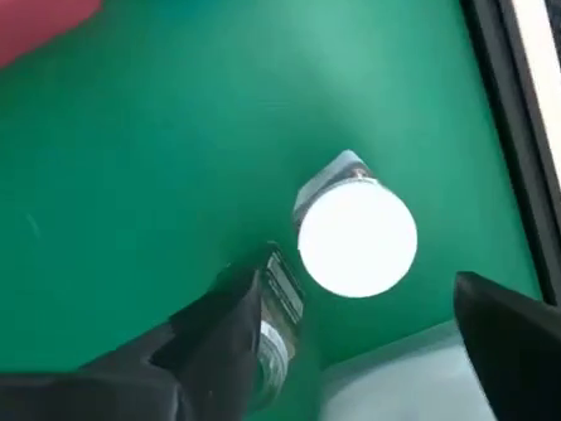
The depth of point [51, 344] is 29.6 centimeters.
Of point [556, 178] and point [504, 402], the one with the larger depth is point [556, 178].
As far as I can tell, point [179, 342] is 6.9 centimeters from the camera.
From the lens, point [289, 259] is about 26.4 centimeters away.
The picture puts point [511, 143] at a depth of 22.5 centimeters.
